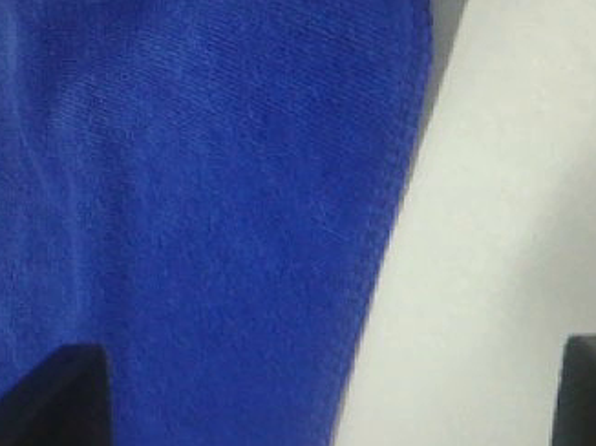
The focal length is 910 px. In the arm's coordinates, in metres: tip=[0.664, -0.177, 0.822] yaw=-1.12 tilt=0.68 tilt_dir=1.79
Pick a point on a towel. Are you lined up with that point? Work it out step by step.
Towel: at (15, 127)
Going straight down, the gripper lands at: (563, 259)
Gap right in the image ≈ -0.161 m
Gap up in the image ≈ 0.010 m
Image right, in the arm's axes = (cos(yaw), sin(yaw)) = (cos(-1.12), sin(-1.12)) = (0.436, -0.900)
Image up, in the arm's axes = (-sin(yaw), cos(yaw)) = (0.900, 0.436)
Move = gap right × image right + gap up × image up = -0.161 × (0.436, -0.900) + 0.010 × (0.900, 0.436) = (-0.061, 0.149) m
Target = tip + move = (0.664, -0.177) + (-0.061, 0.149) = (0.603, -0.028) m
Length of the move = √((-0.061)² + 0.149²) = 0.161 m
Lined up (within 0.02 m)? 0.161 ≥ 0.02, so no
